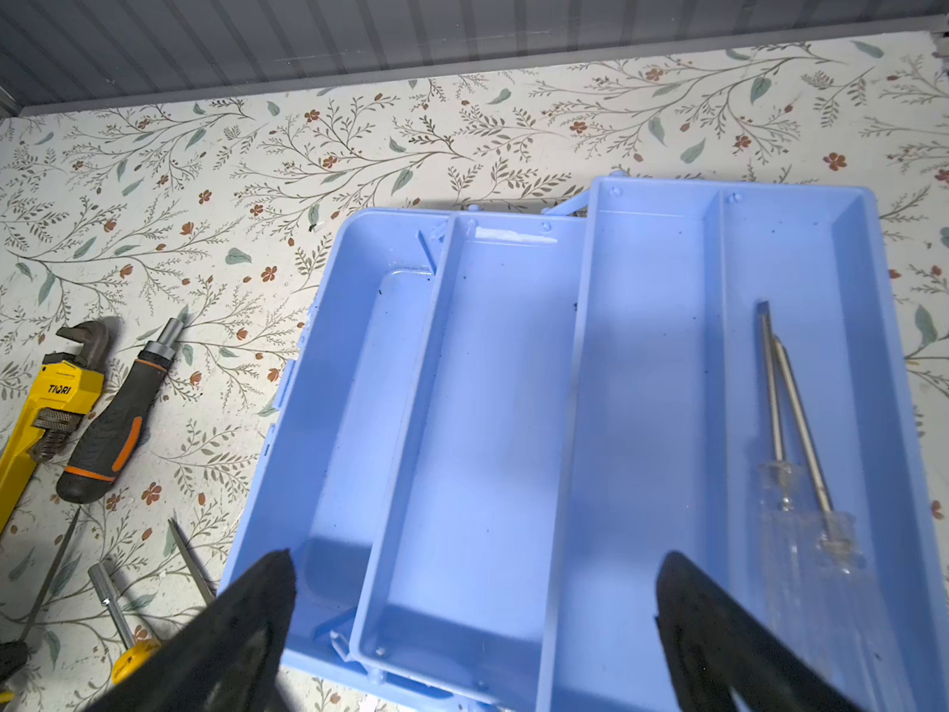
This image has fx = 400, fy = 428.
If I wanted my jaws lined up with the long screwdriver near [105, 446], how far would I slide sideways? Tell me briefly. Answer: Looks like 11.5 inches to the left.
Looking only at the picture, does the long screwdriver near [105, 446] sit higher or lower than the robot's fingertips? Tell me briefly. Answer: In the picture, the long screwdriver near [105, 446] appears higher than the robot's fingertips.
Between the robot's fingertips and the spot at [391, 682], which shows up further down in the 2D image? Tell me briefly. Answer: The spot at [391, 682] is further down in the 2D image.
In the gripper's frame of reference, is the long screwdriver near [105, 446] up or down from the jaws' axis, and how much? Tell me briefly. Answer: It's 4.8 inches down in the gripper's frame.
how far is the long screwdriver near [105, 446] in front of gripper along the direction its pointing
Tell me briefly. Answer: The long screwdriver near [105, 446] is 7.6 inches ahead.
